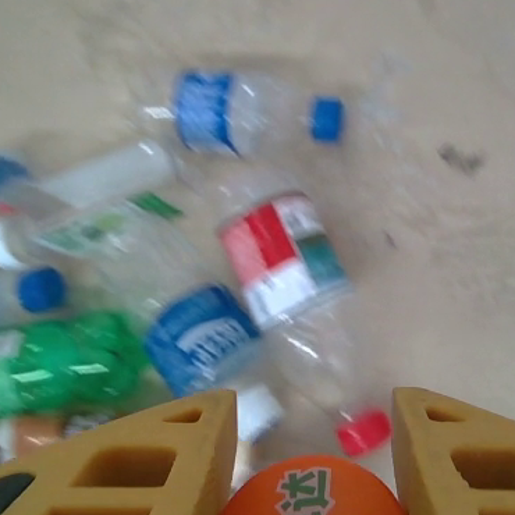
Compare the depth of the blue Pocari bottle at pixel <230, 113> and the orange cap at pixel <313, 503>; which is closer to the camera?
the orange cap

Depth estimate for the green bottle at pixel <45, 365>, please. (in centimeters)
about 34.5 centimeters

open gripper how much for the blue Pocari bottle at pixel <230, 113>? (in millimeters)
about 58 millimeters

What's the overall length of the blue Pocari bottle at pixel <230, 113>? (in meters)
about 0.148 meters

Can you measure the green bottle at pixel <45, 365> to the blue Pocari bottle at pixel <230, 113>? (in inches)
about 7.9 inches

